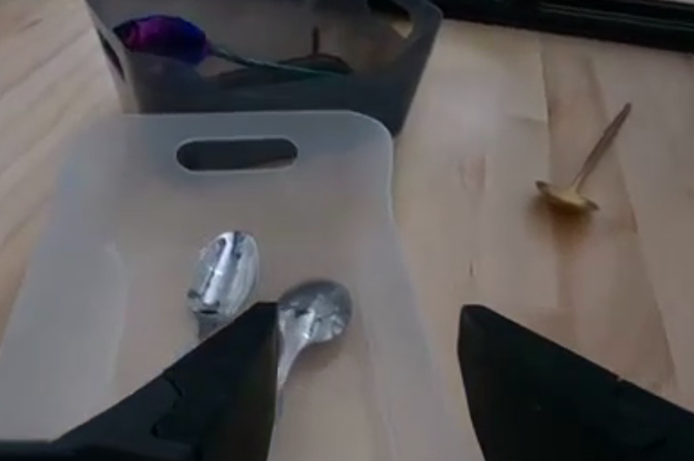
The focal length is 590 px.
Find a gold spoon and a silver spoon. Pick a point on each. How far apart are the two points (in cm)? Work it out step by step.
Gold spoon: at (563, 197), depth ≈ 35.0 cm
Silver spoon: at (219, 294), depth ≈ 27.7 cm
Difference in the image plane ≈ 20.0 cm
Depth difference = 35.0 - 27.7 = 7.3 cm
Total distance = √(difference in the image plane² + depth difference²) = √(20.0² + 7.3²) = 21.3 cm
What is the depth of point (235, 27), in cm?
45.1
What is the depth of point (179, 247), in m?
0.311
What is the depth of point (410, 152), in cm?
38.8
